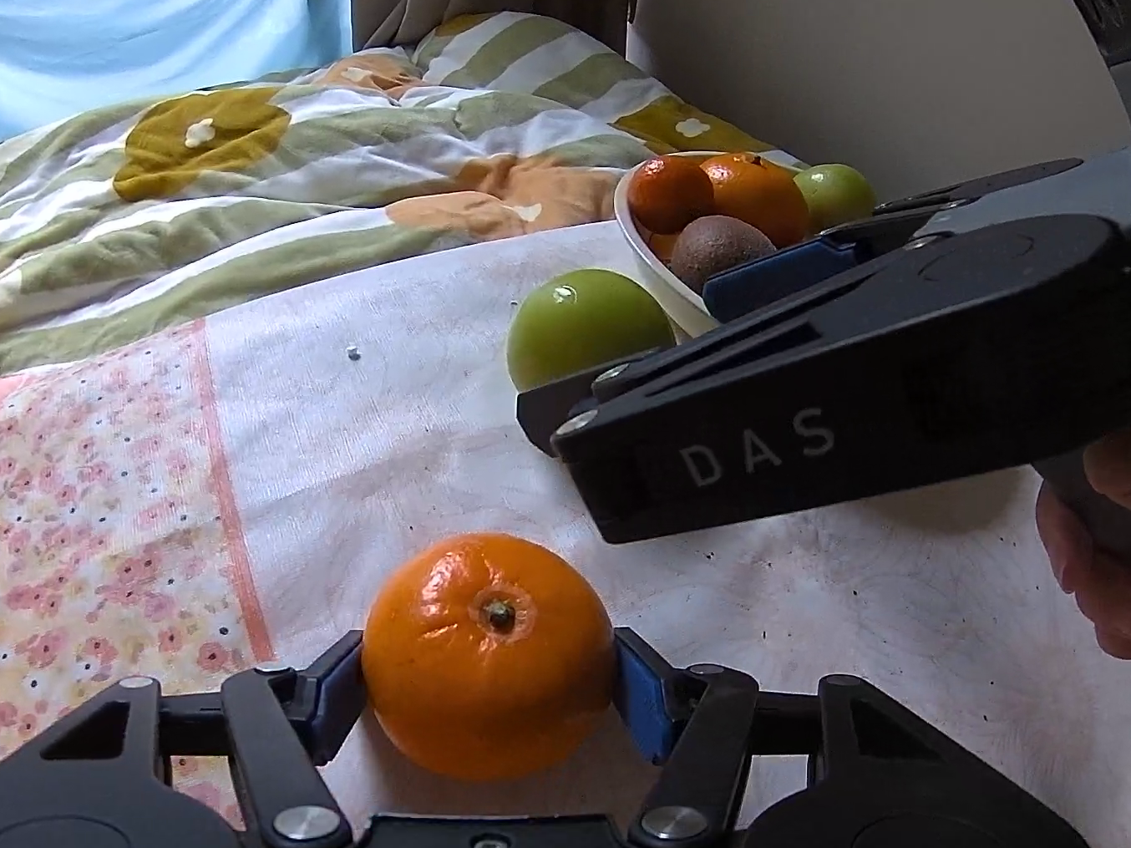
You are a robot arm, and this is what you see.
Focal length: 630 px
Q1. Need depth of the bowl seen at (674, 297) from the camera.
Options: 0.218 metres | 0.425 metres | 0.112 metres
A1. 0.218 metres

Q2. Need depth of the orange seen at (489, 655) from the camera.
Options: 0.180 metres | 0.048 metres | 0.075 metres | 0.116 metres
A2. 0.116 metres

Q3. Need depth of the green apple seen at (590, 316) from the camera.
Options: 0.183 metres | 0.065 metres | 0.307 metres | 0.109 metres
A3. 0.183 metres

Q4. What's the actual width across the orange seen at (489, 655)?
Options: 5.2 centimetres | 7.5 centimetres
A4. 5.2 centimetres

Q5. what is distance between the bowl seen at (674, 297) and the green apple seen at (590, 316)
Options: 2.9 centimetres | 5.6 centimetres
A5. 5.6 centimetres

